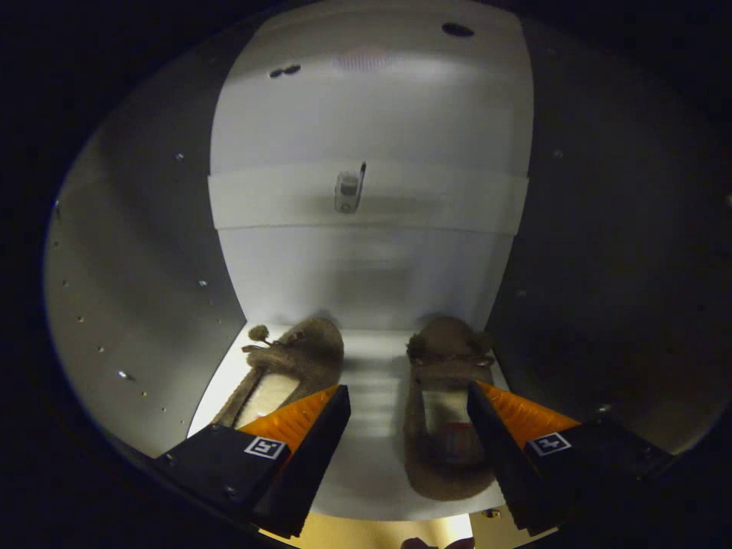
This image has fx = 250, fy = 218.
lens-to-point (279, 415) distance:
102 millimetres
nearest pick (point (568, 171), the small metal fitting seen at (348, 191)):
point (568, 171)
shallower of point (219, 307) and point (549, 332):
point (549, 332)
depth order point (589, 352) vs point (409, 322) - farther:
point (409, 322)
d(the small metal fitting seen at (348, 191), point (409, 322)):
194 millimetres
